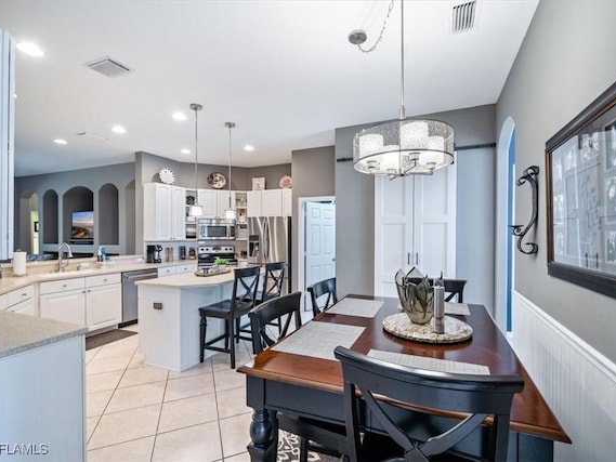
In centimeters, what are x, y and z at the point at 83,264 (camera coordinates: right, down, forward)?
(-343, 51, 485)

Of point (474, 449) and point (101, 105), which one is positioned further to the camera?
point (101, 105)

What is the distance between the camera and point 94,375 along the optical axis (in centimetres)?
308

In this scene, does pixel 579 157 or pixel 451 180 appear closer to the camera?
pixel 579 157

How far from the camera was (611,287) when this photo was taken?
43.0 inches

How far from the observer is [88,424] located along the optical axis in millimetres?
2289

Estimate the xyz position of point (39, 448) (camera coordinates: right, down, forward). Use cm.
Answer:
(-122, 99, 145)

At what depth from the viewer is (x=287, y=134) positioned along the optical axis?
453cm

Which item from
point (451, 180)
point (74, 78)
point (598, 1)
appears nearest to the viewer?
point (598, 1)

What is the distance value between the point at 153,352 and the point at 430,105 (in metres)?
4.08

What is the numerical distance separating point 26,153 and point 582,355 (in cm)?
781

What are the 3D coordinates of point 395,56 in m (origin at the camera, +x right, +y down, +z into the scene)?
(0.73, -1.45, 2.52)

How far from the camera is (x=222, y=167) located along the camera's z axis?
6.59m

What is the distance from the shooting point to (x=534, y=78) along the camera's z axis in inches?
80.9

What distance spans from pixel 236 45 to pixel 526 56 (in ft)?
7.13

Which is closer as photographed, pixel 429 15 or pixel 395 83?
pixel 429 15

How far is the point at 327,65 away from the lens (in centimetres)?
265

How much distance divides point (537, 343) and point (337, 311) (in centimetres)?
132

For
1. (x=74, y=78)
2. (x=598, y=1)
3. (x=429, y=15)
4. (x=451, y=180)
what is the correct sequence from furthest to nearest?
(x=451, y=180)
(x=74, y=78)
(x=429, y=15)
(x=598, y=1)

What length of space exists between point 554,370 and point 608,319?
0.70 m

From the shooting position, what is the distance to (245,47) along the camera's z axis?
94.4 inches

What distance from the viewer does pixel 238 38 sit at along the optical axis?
2.29 meters

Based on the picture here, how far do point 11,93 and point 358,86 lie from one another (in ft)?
8.45
